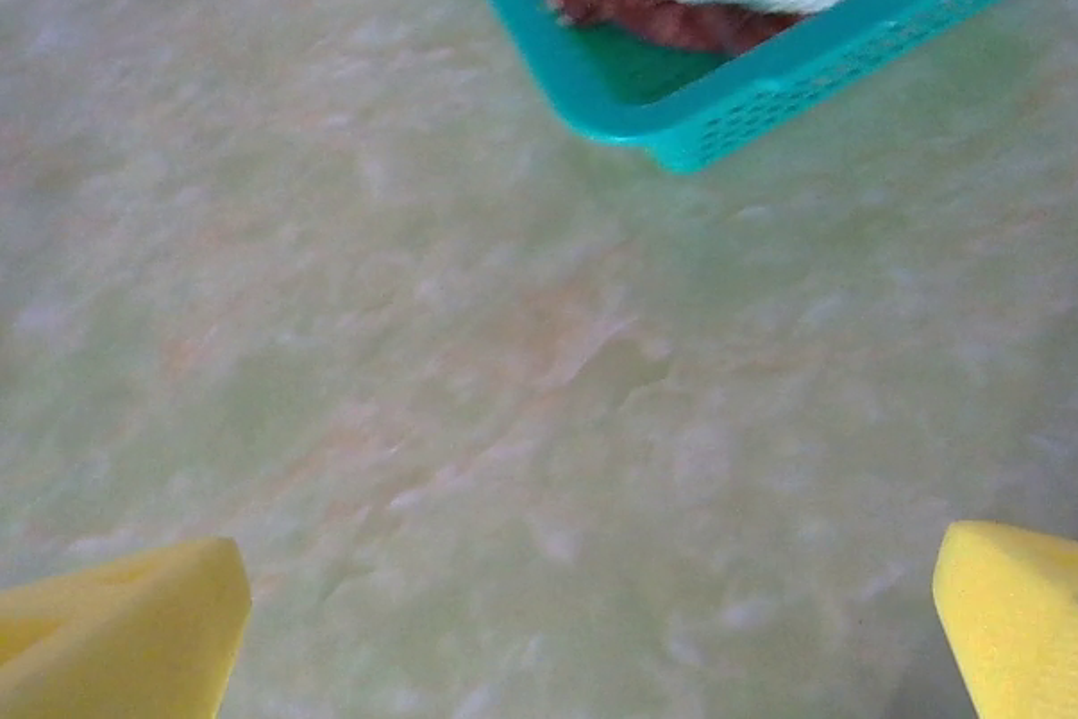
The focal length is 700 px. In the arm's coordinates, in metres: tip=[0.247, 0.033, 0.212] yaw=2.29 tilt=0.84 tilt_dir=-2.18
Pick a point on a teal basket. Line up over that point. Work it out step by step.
Teal basket: at (685, 106)
Where the gripper would land: (725, 559)
Offset right in the picture ≈ 0.009 m (measured parallel to the ground, though from here the point appears left of the landing spot)
Offset up in the picture ≈ 0.135 m
Picture right, in the arm's axes = (cos(yaw), sin(yaw)) = (cos(2.29), sin(2.29)) = (-0.659, 0.752)
Picture up, in the arm's axes = (-sin(yaw), cos(yaw)) = (-0.752, -0.659)
Move = offset right × picture right + offset up × picture up = 0.009 × (-0.659, 0.752) + 0.135 × (-0.752, -0.659) = (-0.107, -0.082) m
Goal = tip + move = (0.247, 0.033) + (-0.107, -0.082) = (0.140, -0.049) m
Length of the move = √((-0.107)² + (-0.082)²) = 0.135 m
Already lined up (within 0.02 m)? 0.135 ≥ 0.02, so no
